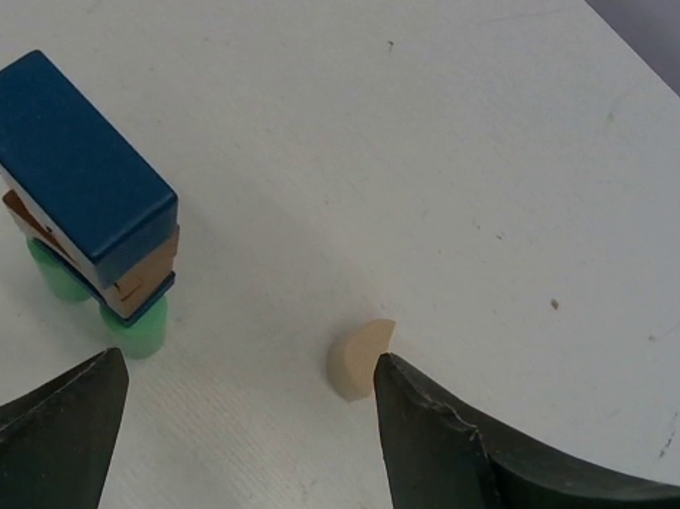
If an editor dragged the two together until they overlapped, respecting occlusion by depth, which of the blue block at <71, 161> or the stiff tan wooden block at <354, 354> would stay fully visible?
the blue block

If pixel rows were numbered from the bottom of the photo upward, which of the stiff tan wooden block at <354, 354> or the blue block at <71, 161> would sit on a lower-numbered row?
the stiff tan wooden block

Which direction, right or left, should a viewer glance to move from the blue block at <71, 161> over to the stiff tan wooden block at <354, 354> in this picture?
right

For someone opposite the camera, to bring the blue block at <71, 161> closer to the stiff tan wooden block at <354, 354>, should I say move it to your left or right?
left

